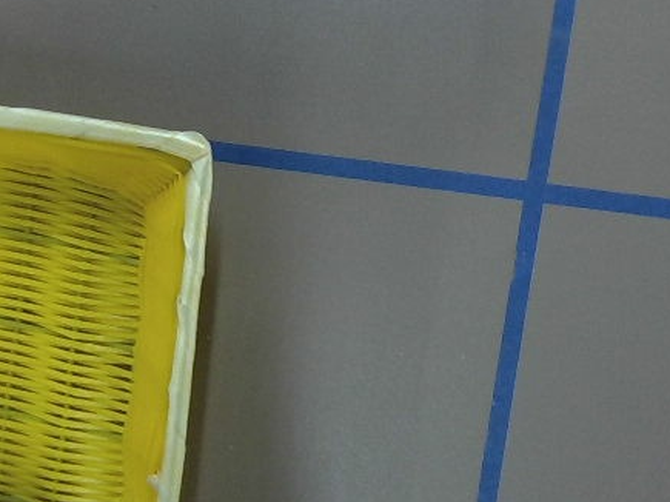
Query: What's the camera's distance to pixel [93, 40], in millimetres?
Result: 351 millimetres
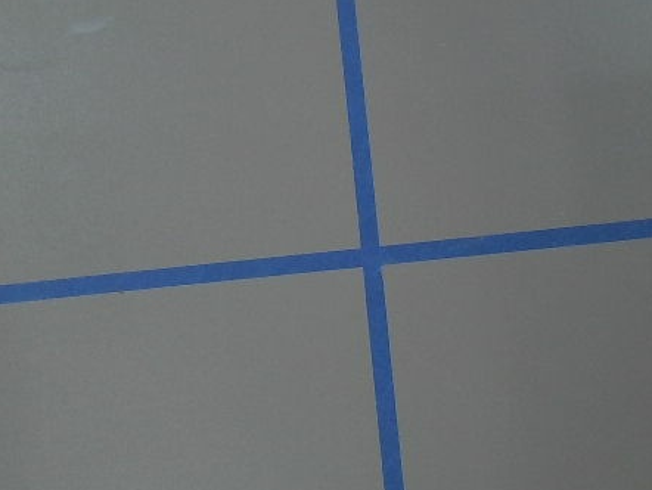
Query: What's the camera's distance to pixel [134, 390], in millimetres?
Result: 373 millimetres
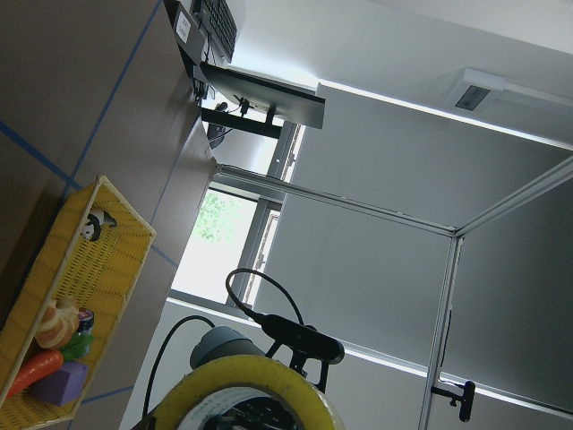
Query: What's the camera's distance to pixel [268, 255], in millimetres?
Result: 2651 millimetres
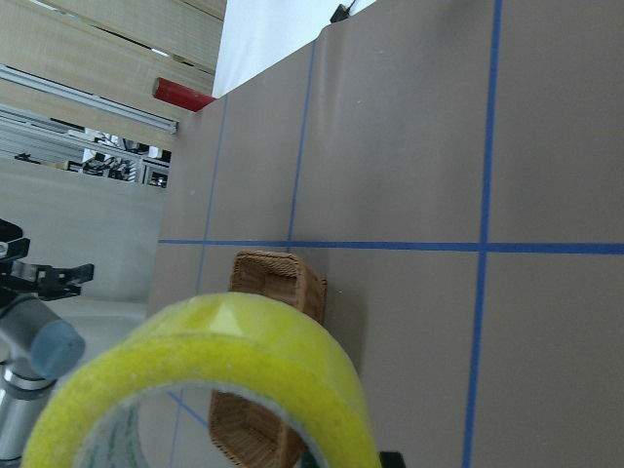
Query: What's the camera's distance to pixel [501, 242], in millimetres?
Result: 508 millimetres
